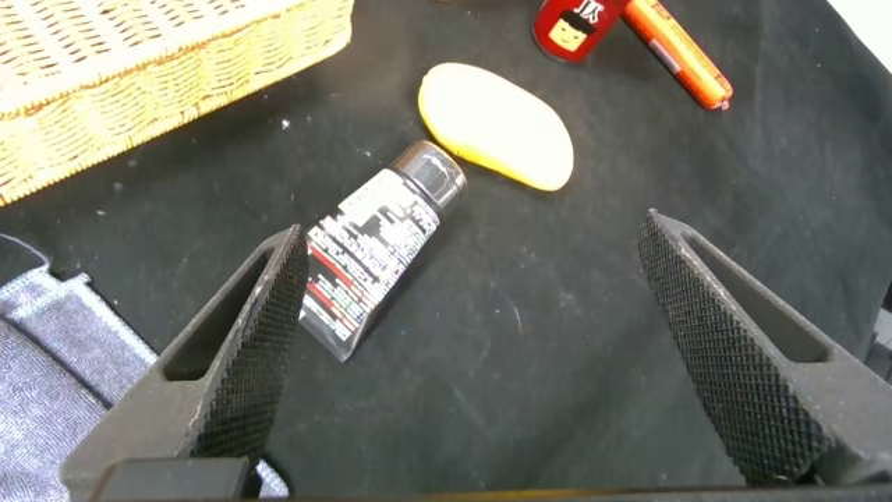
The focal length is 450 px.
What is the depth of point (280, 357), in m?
0.10
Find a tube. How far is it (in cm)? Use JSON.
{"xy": [372, 251], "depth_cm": 25.9}
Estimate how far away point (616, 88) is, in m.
0.40
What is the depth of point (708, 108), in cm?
42.8
